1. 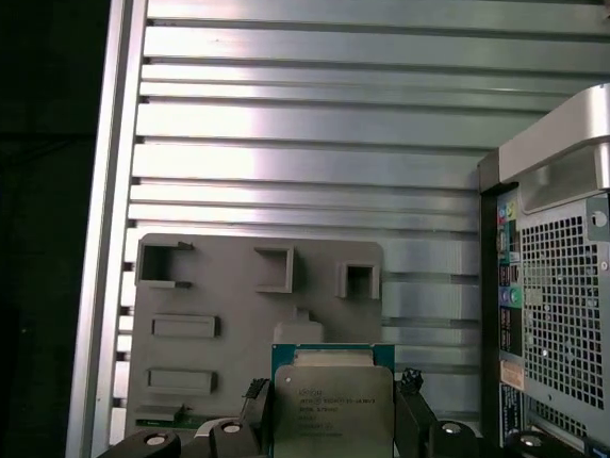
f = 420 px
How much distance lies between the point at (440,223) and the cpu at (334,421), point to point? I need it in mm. Approx. 272 millimeters.
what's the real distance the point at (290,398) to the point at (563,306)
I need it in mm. Approx. 208 millimeters.
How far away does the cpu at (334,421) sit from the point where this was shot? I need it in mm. Approx. 149 millimeters.
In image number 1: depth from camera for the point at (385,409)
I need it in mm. Approx. 149 millimeters.
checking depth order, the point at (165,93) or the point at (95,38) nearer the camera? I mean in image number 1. The point at (165,93).
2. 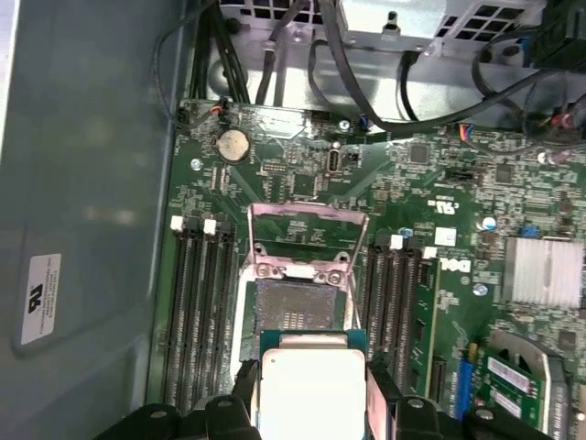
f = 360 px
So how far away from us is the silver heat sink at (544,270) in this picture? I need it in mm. Approx. 230 millimeters.
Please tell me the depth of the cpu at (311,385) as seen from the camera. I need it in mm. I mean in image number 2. Approx. 145 millimeters.
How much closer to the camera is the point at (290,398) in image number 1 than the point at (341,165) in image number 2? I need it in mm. 90 millimeters.
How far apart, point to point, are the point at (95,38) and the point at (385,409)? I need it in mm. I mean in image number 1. Approx. 1493 millimeters.
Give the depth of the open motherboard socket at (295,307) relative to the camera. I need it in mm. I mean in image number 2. Approx. 236 millimeters.
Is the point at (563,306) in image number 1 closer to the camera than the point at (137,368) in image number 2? No.
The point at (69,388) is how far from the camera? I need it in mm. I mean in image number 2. Approx. 150 millimeters.
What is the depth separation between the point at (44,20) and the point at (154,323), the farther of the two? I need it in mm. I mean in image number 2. Approx. 131 millimeters.
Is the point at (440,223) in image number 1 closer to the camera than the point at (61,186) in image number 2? No.
